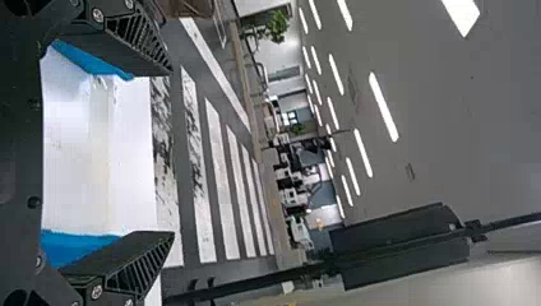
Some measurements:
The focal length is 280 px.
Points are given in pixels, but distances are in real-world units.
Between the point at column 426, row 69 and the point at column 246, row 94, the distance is 5.17 m.
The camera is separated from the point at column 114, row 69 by 0.51 m.
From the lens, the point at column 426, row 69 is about 3.08 m away.
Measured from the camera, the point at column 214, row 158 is 3.69 m away.
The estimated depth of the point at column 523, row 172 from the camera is 2.08 m.
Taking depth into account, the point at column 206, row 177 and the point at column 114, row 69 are 2.78 m apart.
